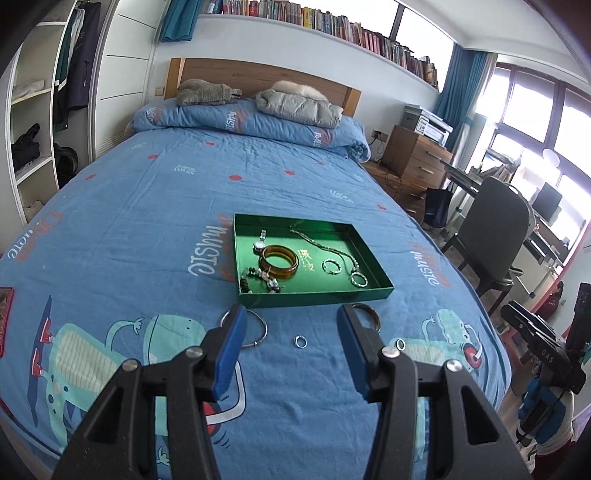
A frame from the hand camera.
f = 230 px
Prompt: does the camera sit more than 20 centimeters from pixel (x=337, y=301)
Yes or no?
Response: Yes.

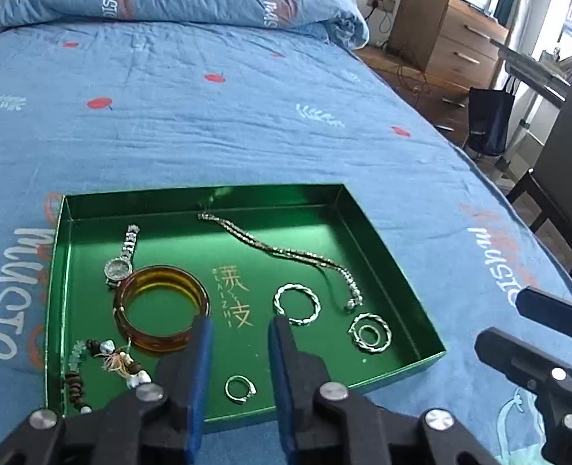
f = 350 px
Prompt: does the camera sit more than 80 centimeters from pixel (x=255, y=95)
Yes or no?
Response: No.

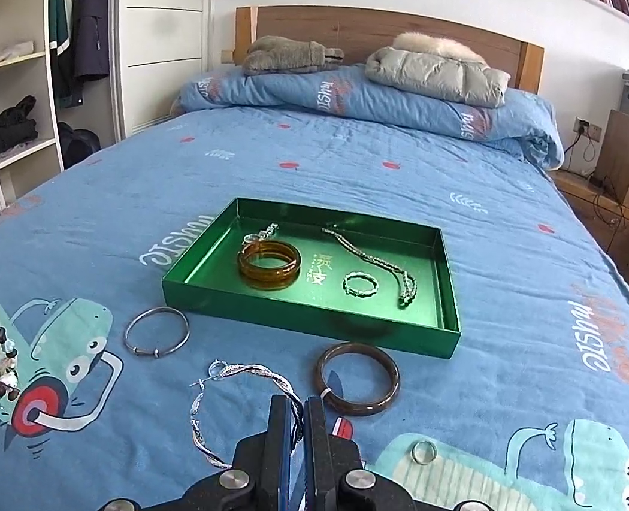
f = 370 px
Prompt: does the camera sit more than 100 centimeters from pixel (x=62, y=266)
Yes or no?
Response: No.

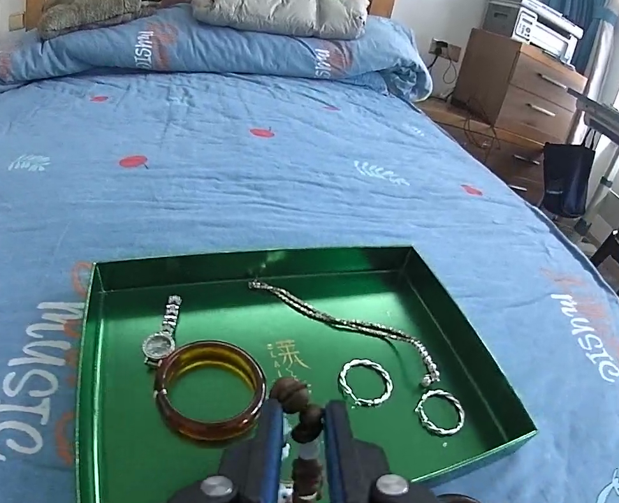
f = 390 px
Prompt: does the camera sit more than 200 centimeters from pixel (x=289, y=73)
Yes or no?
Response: No.

